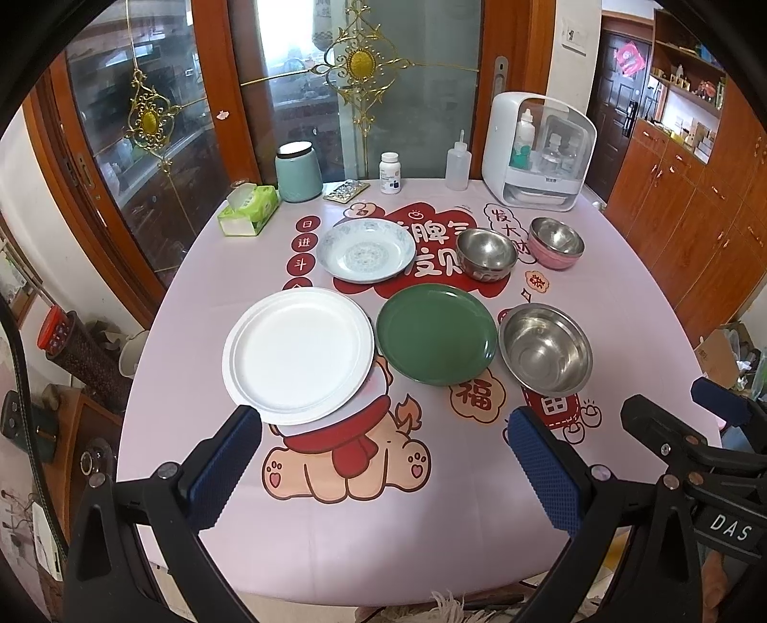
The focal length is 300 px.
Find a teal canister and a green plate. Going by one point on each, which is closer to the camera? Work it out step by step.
Teal canister: at (298, 171), depth ~ 60.7 cm
Green plate: at (435, 334), depth ~ 42.9 cm
Compare the depths: 42.9 < 60.7
Closer to the camera: green plate
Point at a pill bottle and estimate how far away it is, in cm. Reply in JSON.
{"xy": [389, 172], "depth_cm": 63.3}
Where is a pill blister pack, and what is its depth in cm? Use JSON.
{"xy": [346, 190], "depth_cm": 69.1}
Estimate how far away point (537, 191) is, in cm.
59.8
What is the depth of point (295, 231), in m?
0.600
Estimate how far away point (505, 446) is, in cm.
33.1
